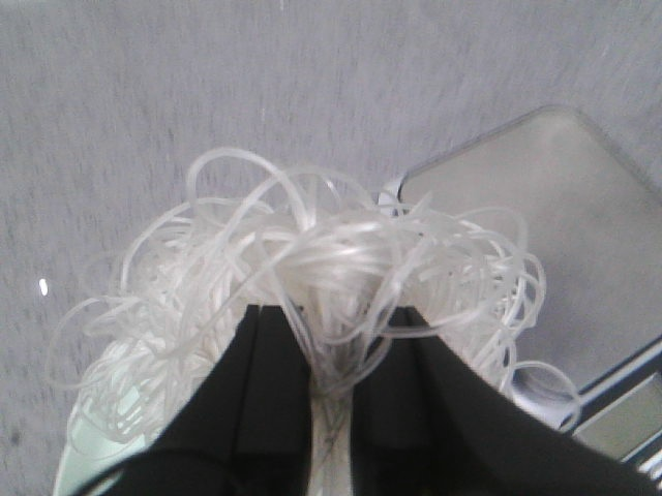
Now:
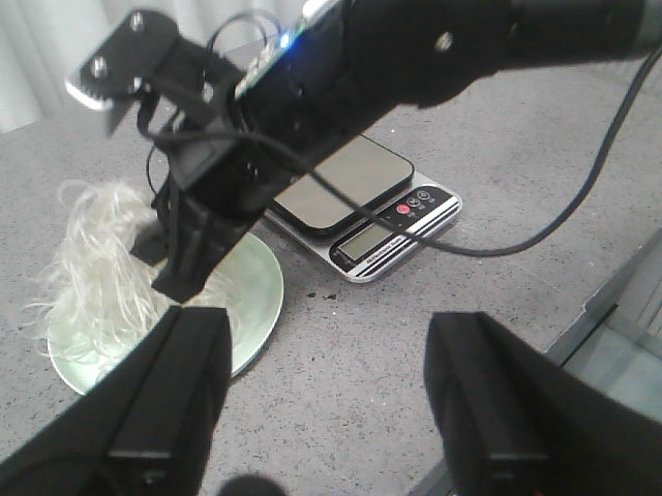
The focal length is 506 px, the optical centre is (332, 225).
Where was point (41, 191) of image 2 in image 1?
[80, 144]
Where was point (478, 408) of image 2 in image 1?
on the gripper
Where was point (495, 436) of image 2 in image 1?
on the gripper
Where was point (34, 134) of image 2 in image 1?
[81, 26]
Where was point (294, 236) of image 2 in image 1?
hidden
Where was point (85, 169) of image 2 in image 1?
[149, 116]
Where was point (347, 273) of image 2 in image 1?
out of view
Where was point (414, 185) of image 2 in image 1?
out of view
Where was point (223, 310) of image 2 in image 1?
on the gripper
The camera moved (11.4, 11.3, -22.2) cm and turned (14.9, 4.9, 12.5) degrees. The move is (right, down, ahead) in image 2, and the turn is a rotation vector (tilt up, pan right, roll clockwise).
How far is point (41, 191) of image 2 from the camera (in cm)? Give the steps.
Same point in image 1: (80, 144)
Lens distortion: small
Without the rotation = (80, 144) rotated by (-14.9, -4.9, -12.5) degrees = (24, 339)
Shift in y = 339 - 191 = 148 px
Pixels from centre = 339 - 225 = 114 px
Depth = (focal length * move down - pixels from centre * move ahead) / shift = (506 * 11.3 - 114 * (-22.2)) / 148 = (5717.8 - (-2530.8)) / 148 = 8248.6 / 148 = 55.7 cm
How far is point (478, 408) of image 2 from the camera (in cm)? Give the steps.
Same point in image 1: it moves with the camera, so can't triangulate
Depth by eye ~ 8.4 cm
